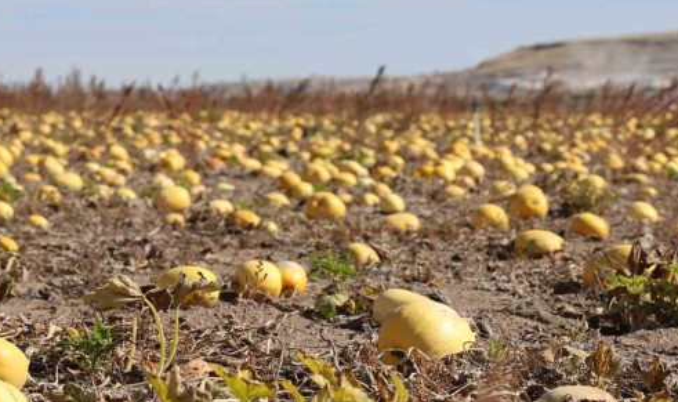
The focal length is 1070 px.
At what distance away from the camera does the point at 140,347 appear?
15.3 feet

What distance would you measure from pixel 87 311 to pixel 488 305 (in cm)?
221

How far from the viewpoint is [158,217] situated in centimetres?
920

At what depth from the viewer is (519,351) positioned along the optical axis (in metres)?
4.63

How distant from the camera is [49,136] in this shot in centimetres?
1798

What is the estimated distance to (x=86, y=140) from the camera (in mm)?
17293

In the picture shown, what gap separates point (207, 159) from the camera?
13.9m

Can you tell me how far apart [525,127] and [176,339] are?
694 inches

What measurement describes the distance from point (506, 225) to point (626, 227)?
3.96ft

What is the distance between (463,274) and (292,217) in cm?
257

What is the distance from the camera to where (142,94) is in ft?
79.8

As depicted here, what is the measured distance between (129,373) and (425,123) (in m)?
18.4

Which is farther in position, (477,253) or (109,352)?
(477,253)

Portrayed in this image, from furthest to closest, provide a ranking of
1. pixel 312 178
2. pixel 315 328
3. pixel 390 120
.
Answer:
pixel 390 120, pixel 312 178, pixel 315 328

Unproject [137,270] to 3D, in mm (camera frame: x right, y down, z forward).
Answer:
(-1297, 444, 6845)

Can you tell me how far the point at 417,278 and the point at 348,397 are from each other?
3.82 m

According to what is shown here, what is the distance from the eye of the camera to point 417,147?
15561 mm

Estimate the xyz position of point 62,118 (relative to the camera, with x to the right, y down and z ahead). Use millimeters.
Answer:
(-6020, -1807, 23231)

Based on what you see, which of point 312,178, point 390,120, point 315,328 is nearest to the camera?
point 315,328

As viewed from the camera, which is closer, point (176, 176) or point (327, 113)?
point (176, 176)

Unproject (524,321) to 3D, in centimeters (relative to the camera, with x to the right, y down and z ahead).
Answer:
(97, 63, 566)

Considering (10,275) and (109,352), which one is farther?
(10,275)

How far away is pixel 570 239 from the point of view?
843 cm
